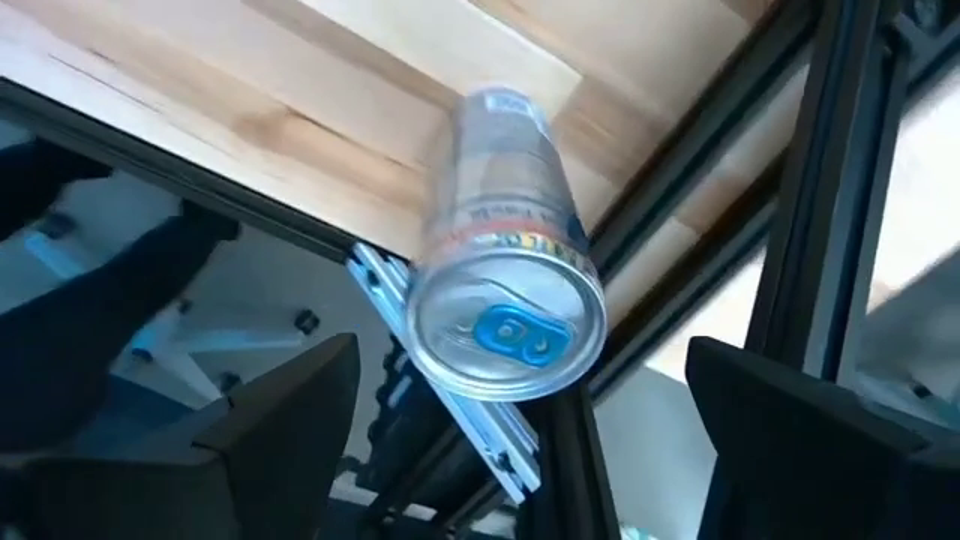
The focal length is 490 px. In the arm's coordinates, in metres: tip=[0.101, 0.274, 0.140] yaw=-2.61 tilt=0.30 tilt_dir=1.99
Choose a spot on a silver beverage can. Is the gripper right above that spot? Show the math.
Silver beverage can: pixel (503, 324)
Spot straight below the gripper: (534, 303)
Gap right in the image ≈ -0.008 m
Gap up in the image ≈ -0.004 m
Image right, in the arm's axes = (cos(yaw), sin(yaw)) = (cos(-2.61), sin(-2.61)) = (-0.862, -0.507)
Image up, in the arm's axes = (-sin(yaw), cos(yaw)) = (0.507, -0.862)
Move = gap right * image right + gap up * image up = -0.008 * (-0.862, -0.507) + (-0.004) * (0.507, -0.862) = (0.005, 0.008) m
Target = tip + move = (0.101, 0.274) + (0.005, 0.008) = (0.106, 0.282) m
Length of the move = sqrt(0.005^2 + 0.008^2) = 0.009 m
Lined up (within 0.02 m)? 0.009 < 0.02, so yes
